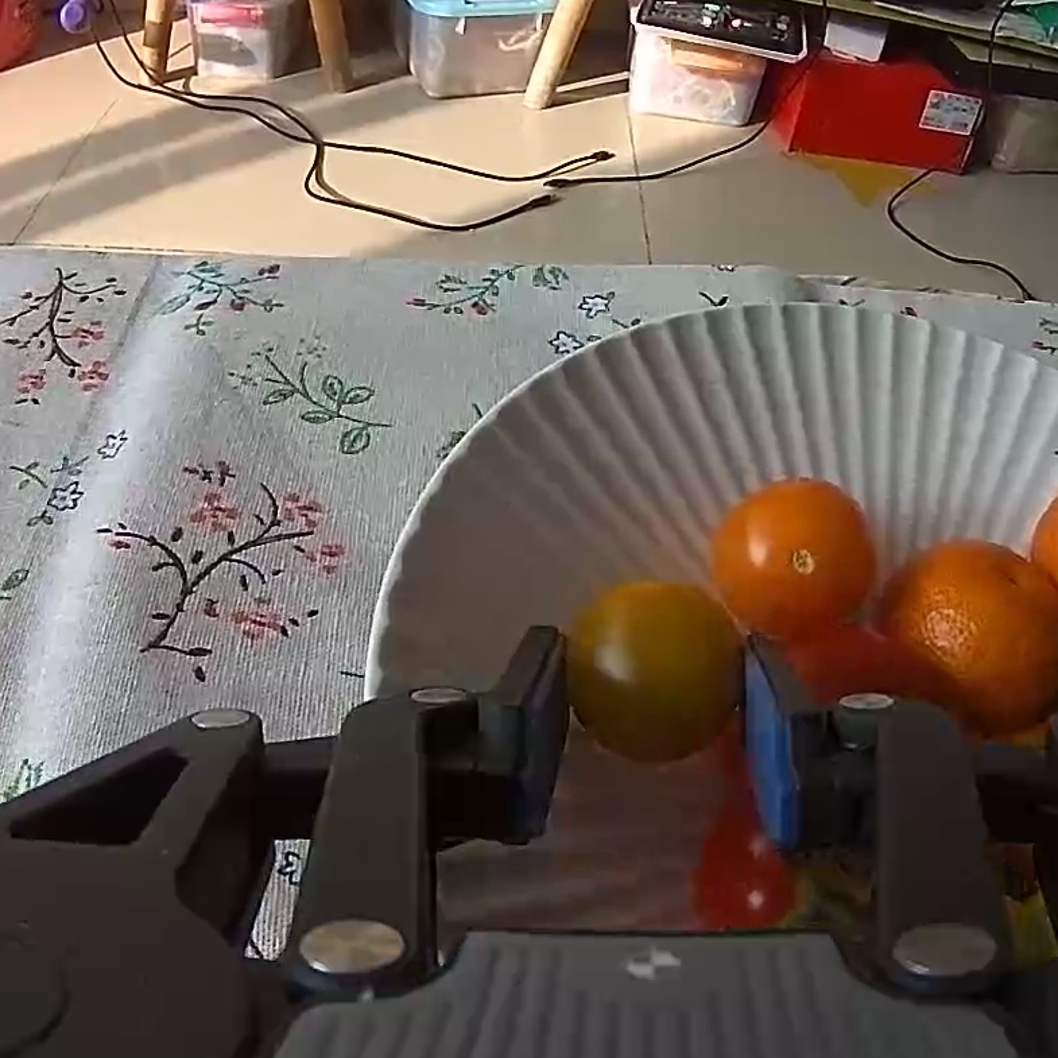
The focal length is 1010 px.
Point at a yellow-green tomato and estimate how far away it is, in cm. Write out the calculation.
Pixel: (654, 655)
Endpoints: (654, 582), (654, 762)
Apparent size = 762 − 582 = 180 px
Actual size ≈ 2.6 cm
Distance = focal length × actual size / apparent size = 1010 × 2.6 / 180 = 14.6 cm
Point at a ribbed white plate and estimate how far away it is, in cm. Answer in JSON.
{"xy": [601, 472], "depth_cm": 19.7}
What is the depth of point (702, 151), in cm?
103.7
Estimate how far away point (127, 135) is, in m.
0.89
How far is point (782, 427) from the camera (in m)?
0.22
